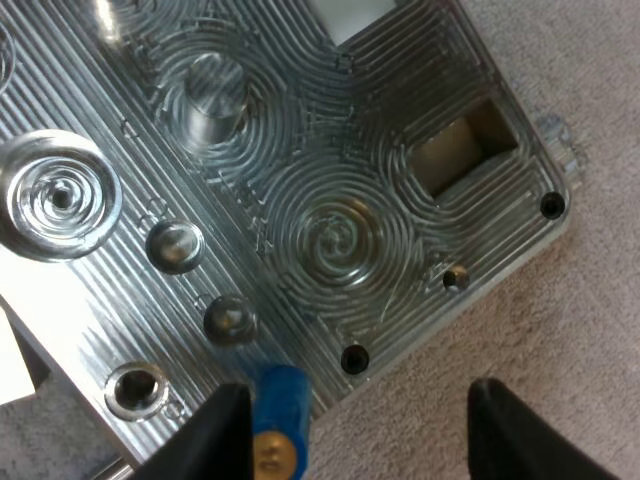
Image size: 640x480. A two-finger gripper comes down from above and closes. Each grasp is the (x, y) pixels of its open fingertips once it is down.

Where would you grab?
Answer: [[145, 106], [273, 113]]

